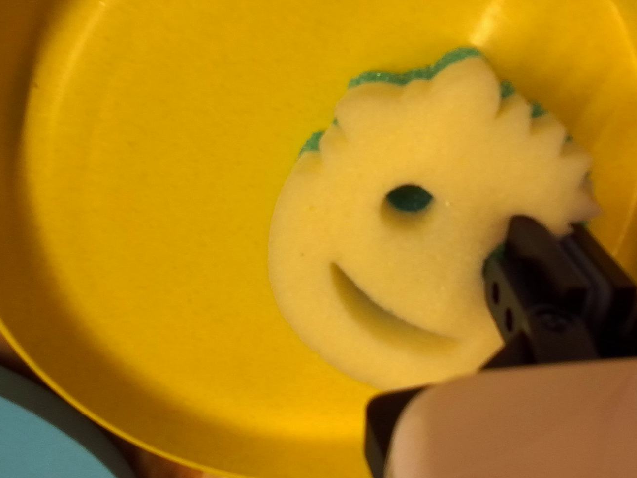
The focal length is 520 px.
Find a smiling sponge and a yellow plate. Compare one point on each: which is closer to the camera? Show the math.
Smiling sponge: pixel (439, 157), depth: about 13.8 cm
Yellow plate: pixel (137, 110), depth: about 17.0 cm
Comparison: 13.8 < 17.0
Answer: smiling sponge
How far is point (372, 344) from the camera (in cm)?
16.4
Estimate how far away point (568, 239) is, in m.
0.14
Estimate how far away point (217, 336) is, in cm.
22.0
